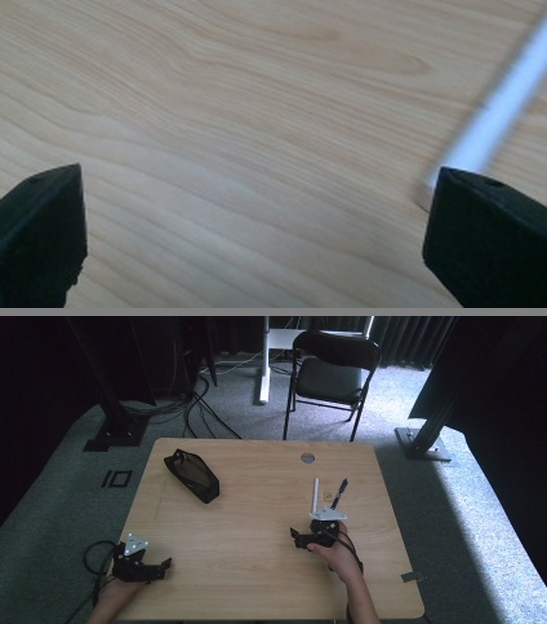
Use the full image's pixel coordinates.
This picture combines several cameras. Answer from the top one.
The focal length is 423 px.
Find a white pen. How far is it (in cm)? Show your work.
Location: (512, 95)
Endpoints: (490, 88), (522, 112)
Apparent size = √((522 − 490)² + (112 − 88)²) = 40 px
Physical size ≈ 1.4 cm
Distance from the camera = focal length × physical size ÷ apparent size = 423 × 1.4 ÷ 40 = 14.8 cm
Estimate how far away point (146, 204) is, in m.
0.15
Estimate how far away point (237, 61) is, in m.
0.19
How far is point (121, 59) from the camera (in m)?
0.19
